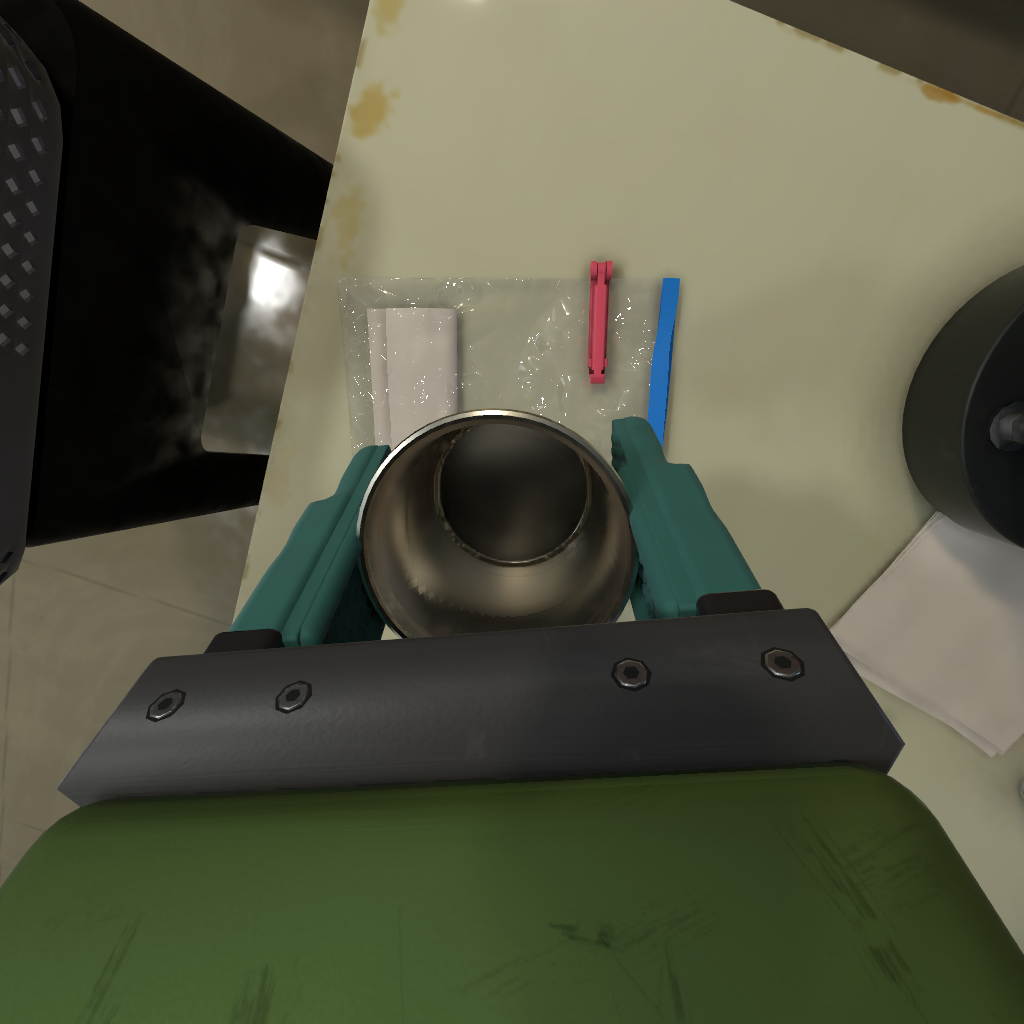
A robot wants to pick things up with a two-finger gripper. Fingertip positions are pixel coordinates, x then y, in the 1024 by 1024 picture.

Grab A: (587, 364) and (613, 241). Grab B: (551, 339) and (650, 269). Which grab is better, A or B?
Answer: B

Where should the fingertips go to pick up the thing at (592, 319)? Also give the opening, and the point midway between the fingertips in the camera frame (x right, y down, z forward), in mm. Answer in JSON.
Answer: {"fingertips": [[575, 317], [625, 313]], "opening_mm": 30, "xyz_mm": [53, -118, 295]}

